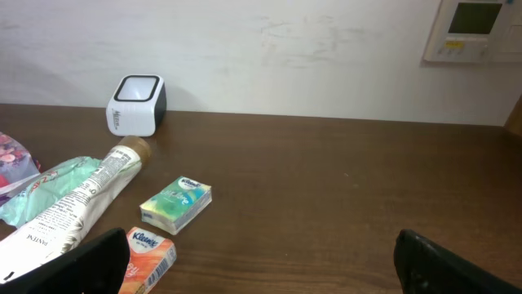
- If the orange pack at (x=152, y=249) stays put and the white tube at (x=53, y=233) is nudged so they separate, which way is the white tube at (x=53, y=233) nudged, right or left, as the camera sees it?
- Left.
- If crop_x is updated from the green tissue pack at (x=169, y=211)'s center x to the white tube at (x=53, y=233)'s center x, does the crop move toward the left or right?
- Left.
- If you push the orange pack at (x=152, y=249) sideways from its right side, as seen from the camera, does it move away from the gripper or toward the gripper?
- Away from the gripper.
